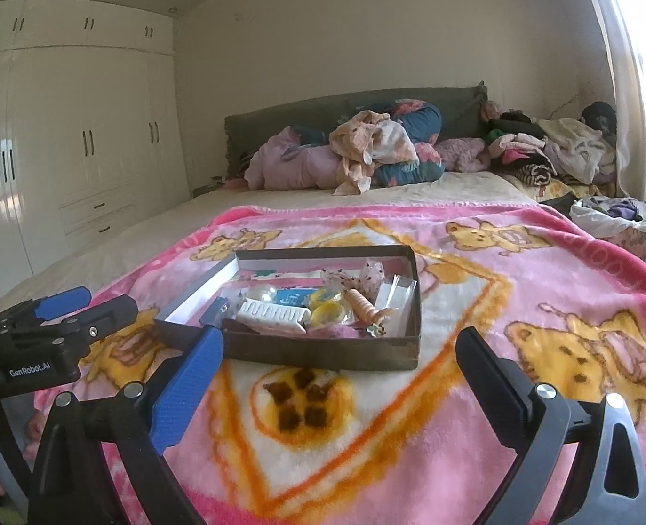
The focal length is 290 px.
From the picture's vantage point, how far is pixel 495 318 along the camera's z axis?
0.898 feet

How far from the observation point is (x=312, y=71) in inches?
80.63

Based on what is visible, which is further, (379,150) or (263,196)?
(263,196)

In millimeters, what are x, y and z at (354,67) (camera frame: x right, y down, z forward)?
(236, -1578, 1942)

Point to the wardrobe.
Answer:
(74, 138)

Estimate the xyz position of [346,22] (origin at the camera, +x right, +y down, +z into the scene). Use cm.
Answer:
(16.4, -199.3, 178.5)

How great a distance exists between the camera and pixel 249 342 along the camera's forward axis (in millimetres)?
266

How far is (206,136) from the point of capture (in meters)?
2.55

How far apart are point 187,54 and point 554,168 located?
11.158 feet

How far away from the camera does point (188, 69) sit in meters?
2.30

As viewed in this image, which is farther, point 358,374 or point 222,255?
point 222,255

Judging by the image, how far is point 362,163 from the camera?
121.4 centimetres

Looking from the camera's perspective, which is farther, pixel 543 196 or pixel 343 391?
pixel 543 196

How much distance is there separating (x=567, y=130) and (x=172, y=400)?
6.613 ft

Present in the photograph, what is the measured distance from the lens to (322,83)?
207.0 centimetres

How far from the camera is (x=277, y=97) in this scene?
7.278ft

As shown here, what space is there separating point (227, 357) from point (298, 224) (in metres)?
0.47

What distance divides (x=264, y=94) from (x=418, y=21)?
1.49 meters
